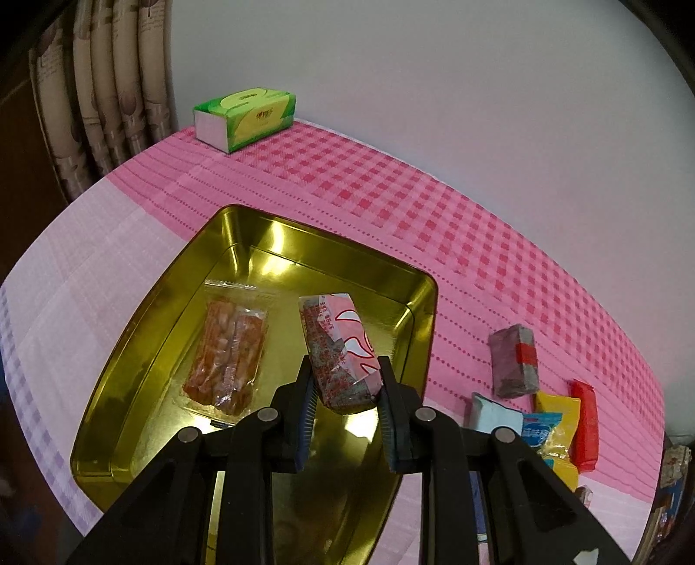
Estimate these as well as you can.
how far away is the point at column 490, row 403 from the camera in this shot 17.4 cm
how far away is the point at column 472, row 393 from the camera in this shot 18.4 cm
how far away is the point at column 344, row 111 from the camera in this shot 35.5 cm
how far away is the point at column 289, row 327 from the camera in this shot 19.8 cm
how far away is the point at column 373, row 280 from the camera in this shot 21.3 cm
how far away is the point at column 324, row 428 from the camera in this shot 16.4 cm
